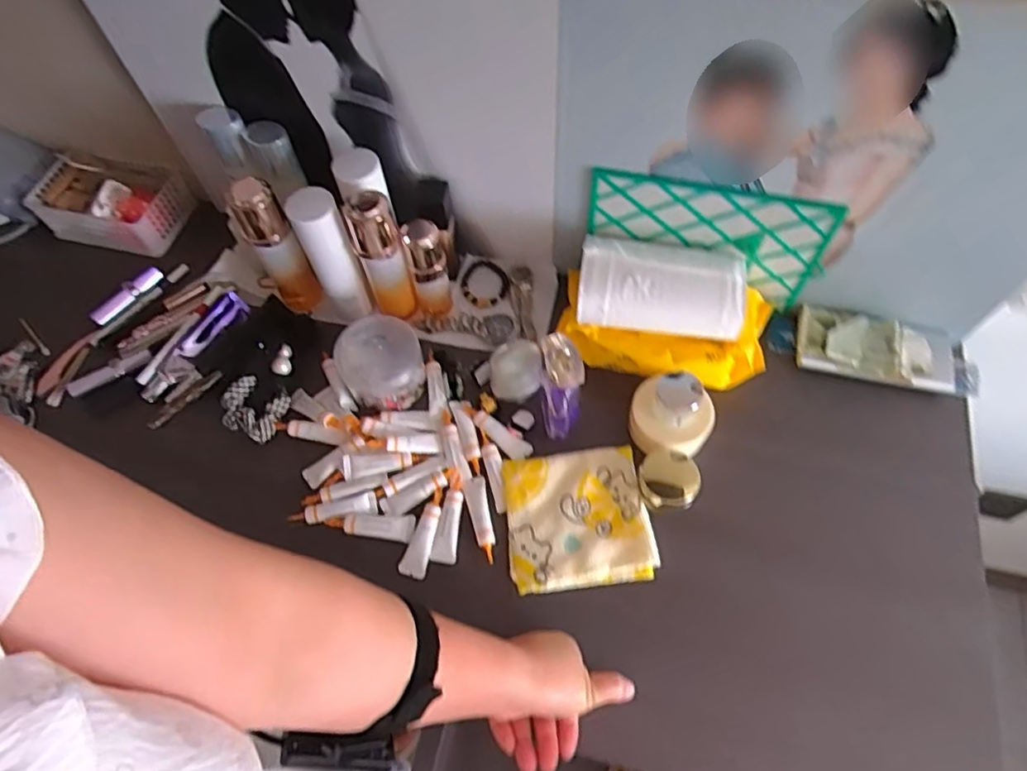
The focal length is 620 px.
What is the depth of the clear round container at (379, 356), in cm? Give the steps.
Edges: (379, 313), (379, 410)
Actual size ≈ 9.8 cm
Size in the image = 410 - 313 = 97 px
Distance from the camera = focal length * actual size / size in the image = 620 * 9.8 / 97 = 62.6 cm
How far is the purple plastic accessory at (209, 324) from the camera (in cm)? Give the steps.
Edges: (178, 353), (242, 300)
Actual size ≈ 9.2 cm
Size in the image = sqrt((242 - 178)^2 + (353 - 300)^2) = 83 px
Distance from the camera = focal length * actual size / size in the image = 620 * 9.2 / 83 = 68.7 cm
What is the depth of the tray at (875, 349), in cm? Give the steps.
Edges: (796, 335), (955, 365)
Actual size ≈ 16.4 cm
Size in the image = sqrt((955 - 796)^2 + (365 - 335)^2) = 162 px
Distance from the camera = focal length * actual size / size in the image = 620 * 16.4 / 162 = 62.8 cm
